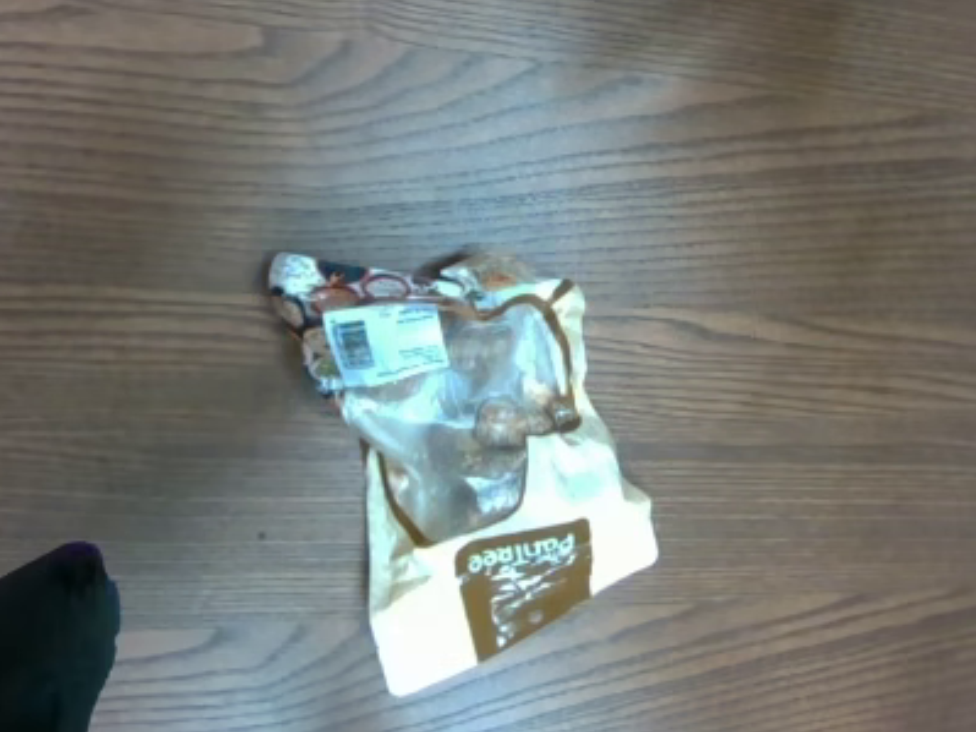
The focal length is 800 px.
1. Quick check: width of the white barcode label seen at x=387, y=339? In mm, please. Reply in plain English.
Roughly 47 millimetres.
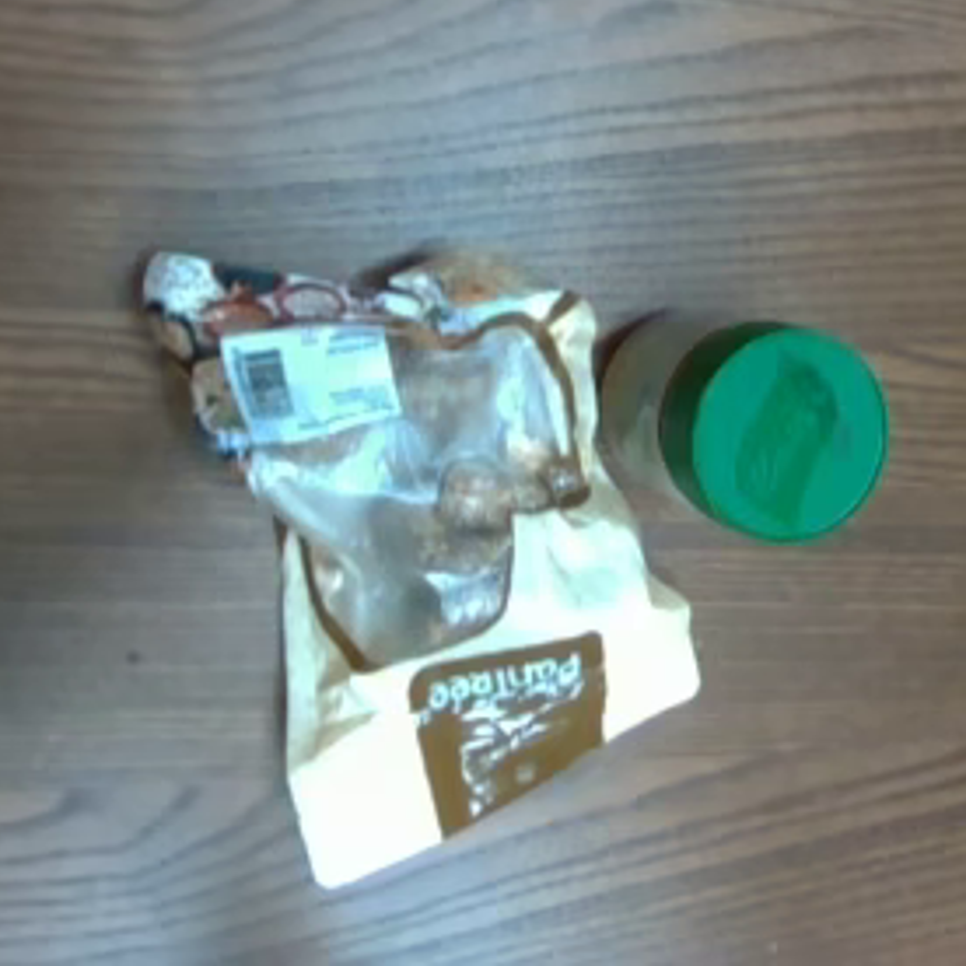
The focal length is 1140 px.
2. Quick check: width of the jar lid? In mm, please. Reply in plain English.
Roughly 69 millimetres.
